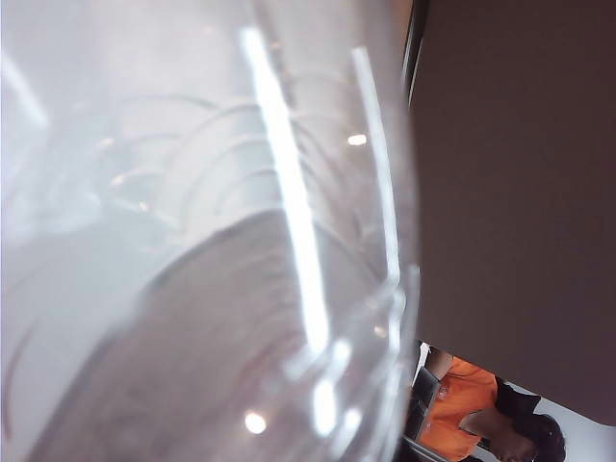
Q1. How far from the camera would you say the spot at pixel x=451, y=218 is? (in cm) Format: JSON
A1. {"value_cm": 51.4}

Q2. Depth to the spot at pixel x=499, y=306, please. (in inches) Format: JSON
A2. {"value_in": 20.4}

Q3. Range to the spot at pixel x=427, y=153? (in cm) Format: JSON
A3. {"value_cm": 50.4}

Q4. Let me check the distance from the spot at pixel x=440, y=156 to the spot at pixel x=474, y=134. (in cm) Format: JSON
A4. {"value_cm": 4.5}

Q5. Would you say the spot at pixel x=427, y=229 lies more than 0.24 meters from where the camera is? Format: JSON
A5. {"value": true}

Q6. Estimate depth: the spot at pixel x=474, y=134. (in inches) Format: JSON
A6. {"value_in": 18.4}

